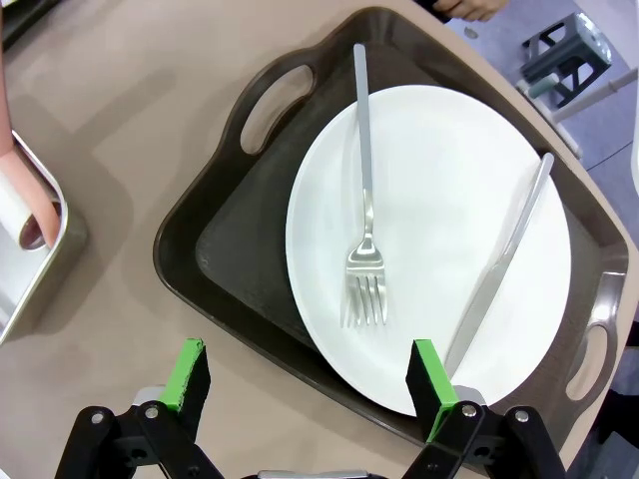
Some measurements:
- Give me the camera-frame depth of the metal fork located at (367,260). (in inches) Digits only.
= 9.6
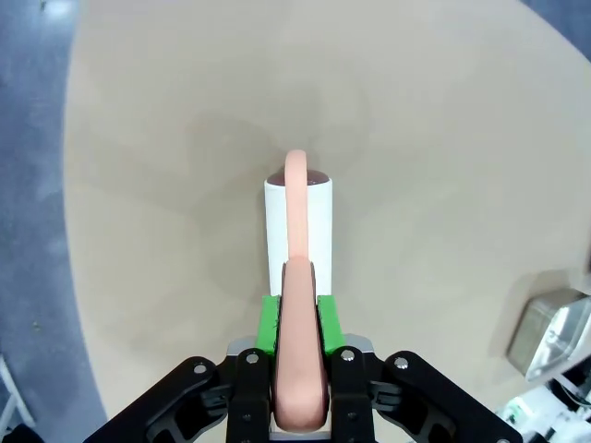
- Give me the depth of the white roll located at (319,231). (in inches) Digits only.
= 7.8
